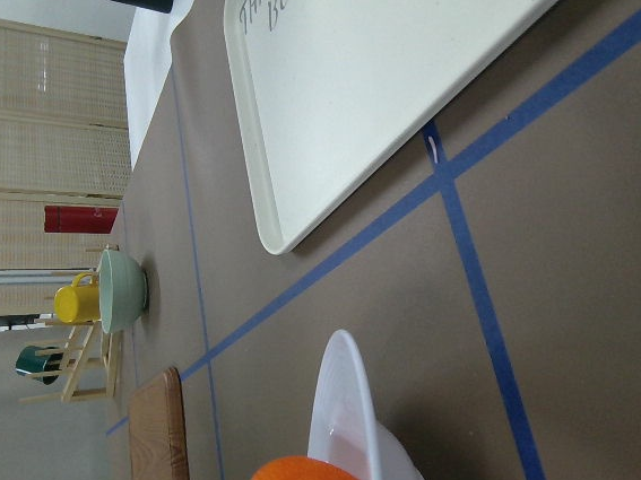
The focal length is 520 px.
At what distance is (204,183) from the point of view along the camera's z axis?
0.59m

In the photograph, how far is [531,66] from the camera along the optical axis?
0.21 meters

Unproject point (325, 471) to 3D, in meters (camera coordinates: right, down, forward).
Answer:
(0.002, 0.089, 0.199)

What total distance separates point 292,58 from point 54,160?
6.086ft

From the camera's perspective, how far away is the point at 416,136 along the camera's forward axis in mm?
276

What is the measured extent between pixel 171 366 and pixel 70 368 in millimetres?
521

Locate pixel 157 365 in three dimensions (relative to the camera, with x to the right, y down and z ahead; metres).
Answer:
(-0.241, 0.186, 0.777)

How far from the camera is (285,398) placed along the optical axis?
0.41m

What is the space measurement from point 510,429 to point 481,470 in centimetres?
2.9

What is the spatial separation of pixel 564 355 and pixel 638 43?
0.12 m

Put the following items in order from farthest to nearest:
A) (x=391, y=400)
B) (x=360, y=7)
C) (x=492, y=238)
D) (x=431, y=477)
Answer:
1. (x=360, y=7)
2. (x=391, y=400)
3. (x=431, y=477)
4. (x=492, y=238)

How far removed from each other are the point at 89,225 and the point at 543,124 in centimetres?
128.2

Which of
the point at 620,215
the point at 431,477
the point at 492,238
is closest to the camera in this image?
the point at 620,215

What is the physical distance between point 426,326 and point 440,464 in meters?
0.07

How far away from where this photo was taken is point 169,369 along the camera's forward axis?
686mm

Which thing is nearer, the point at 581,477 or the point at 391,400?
the point at 581,477

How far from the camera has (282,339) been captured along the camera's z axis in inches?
16.32

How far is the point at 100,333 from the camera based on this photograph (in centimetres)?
108.9

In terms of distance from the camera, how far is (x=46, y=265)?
1.79 meters

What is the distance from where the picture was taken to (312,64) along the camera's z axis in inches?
14.62

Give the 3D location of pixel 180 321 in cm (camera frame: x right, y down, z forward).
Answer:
(-17.8, 10.4, 66.9)

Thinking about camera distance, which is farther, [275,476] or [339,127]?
[339,127]

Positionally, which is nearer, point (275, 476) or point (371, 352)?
point (275, 476)
